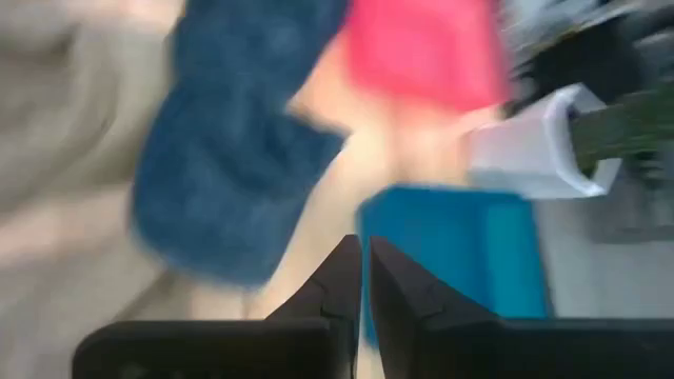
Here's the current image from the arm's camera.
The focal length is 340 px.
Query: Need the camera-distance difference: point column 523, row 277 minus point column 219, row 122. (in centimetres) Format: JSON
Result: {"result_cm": 19.5}
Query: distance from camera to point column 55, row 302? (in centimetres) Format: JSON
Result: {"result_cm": 25.5}
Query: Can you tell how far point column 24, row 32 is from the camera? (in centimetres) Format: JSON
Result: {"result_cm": 26.7}
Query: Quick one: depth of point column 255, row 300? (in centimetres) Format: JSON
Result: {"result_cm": 33.0}
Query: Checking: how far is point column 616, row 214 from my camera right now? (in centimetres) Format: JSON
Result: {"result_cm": 249.6}
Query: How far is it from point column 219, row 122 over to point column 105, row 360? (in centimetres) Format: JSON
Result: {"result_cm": 26.9}
